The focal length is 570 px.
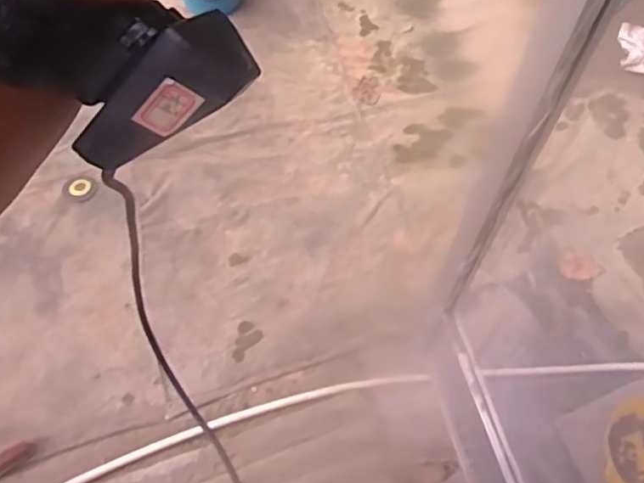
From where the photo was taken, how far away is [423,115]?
74.66 inches

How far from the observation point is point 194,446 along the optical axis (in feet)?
4.95

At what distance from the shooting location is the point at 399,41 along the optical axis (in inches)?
80.43

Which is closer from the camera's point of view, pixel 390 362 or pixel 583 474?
pixel 583 474

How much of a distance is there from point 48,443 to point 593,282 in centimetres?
145.7

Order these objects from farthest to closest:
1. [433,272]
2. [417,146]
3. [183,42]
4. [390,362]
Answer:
1. [417,146]
2. [433,272]
3. [390,362]
4. [183,42]

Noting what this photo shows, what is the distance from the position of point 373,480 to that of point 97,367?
2.505 feet

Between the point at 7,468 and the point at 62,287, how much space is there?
44.8cm

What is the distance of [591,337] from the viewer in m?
1.48

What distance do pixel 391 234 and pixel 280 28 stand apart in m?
0.91

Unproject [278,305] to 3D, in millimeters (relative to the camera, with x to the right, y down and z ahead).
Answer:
(-110, 173, 1680)

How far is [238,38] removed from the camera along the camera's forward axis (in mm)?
209

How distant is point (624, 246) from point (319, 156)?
3.292ft

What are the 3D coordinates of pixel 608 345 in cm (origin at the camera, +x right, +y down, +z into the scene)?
(77.1, 28.4, 144.9)

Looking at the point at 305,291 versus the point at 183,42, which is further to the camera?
the point at 305,291

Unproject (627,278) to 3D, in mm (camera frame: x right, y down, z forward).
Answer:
(867, 113, 1504)

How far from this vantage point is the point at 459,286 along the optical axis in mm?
1674

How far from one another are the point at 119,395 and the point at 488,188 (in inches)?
46.01

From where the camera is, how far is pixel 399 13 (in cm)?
208.6

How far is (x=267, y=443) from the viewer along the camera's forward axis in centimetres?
148.9

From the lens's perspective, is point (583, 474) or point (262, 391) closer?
point (583, 474)

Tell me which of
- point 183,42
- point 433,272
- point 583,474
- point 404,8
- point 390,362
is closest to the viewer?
point 183,42

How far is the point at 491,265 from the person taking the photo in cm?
169.4
